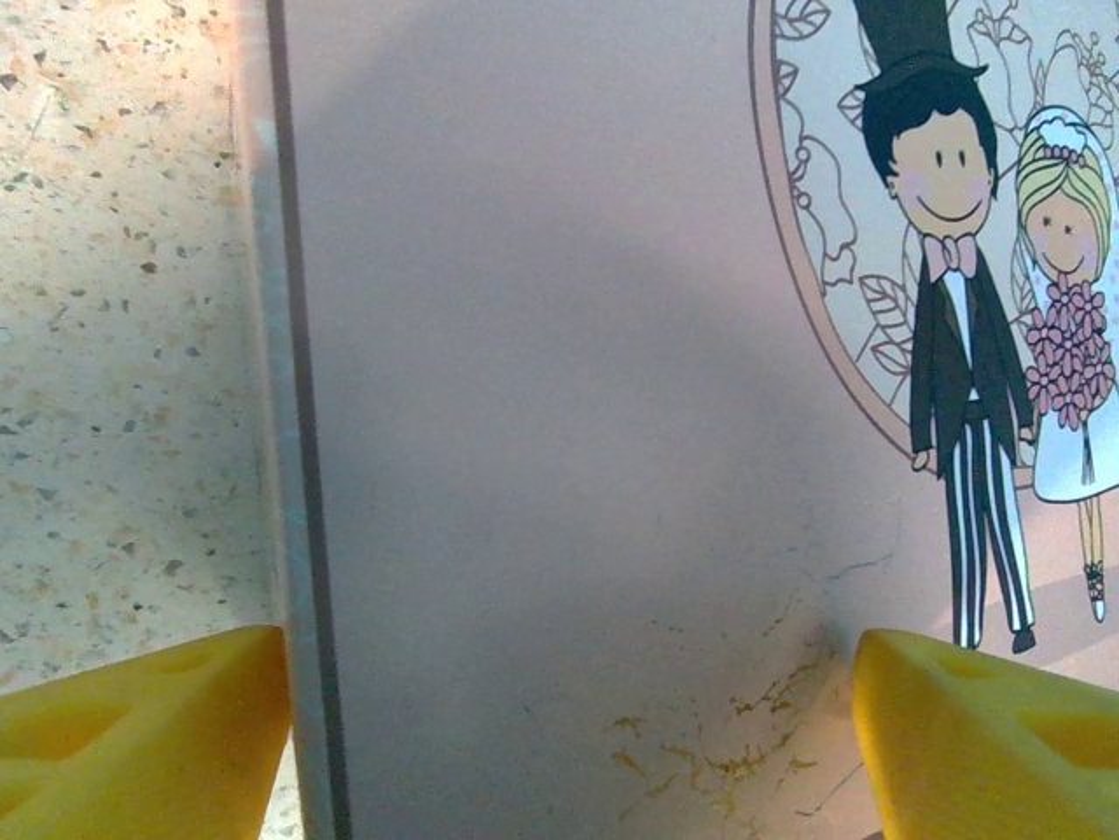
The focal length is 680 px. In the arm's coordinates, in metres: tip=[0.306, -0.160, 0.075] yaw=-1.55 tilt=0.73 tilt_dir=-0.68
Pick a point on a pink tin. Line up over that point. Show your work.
Pink tin: pixel (560, 350)
Spot straight below the gripper: (568, 669)
Error right in the picture ~ -0.006 m
Error up in the picture ~ 0.042 m
Picture right, in the arm's axes = (cos(yaw), sin(yaw)) = (cos(-1.55), sin(-1.55)) = (0.021, -1.000)
Picture up, in the arm's axes = (-sin(yaw), cos(yaw)) = (1.000, 0.021)
Move = error right * picture right + error up * picture up = -0.006 * (0.021, -1.000) + 0.042 * (1.000, 0.021) = (0.042, 0.007) m
Target = tip + move = (0.306, -0.160) + (0.042, 0.007) = (0.348, -0.153) m
Length of the move = sqrt(0.042**2 + 0.007**2) = 0.043 m
Lined up before moving (within 0.02 m)? 0.043 >= 0.02, so no
